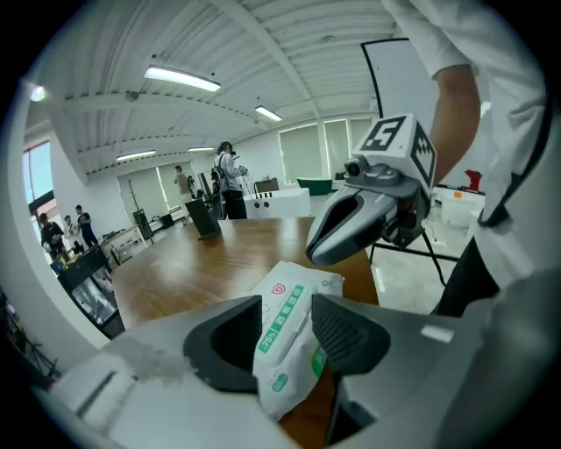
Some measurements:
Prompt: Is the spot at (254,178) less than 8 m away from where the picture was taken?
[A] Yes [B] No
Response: [A] Yes

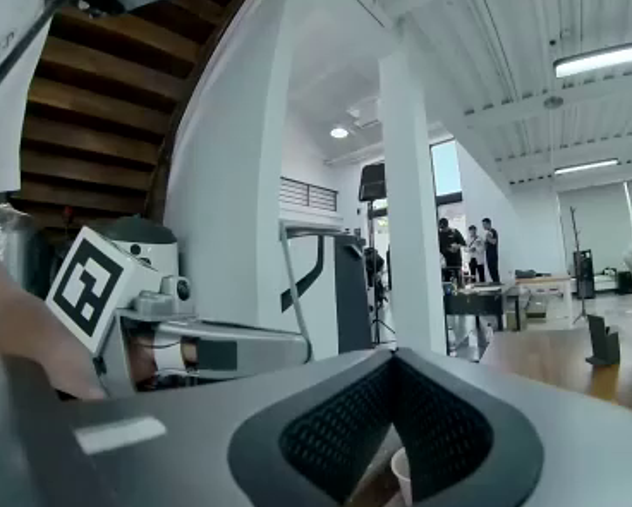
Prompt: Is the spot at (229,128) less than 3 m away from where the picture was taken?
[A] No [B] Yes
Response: [B] Yes

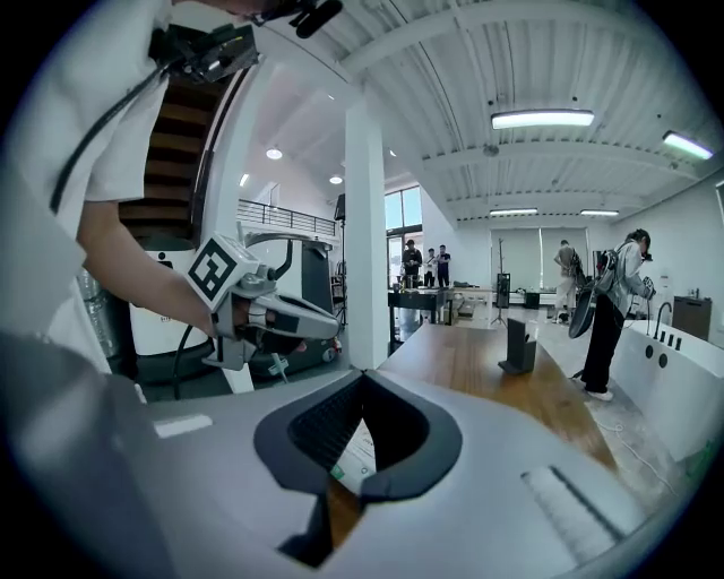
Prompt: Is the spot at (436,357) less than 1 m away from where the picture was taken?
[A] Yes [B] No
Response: [A] Yes

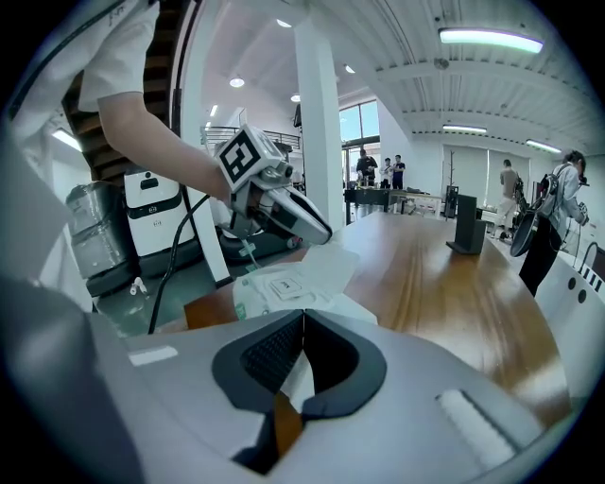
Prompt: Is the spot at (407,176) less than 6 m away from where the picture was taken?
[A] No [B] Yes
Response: [B] Yes

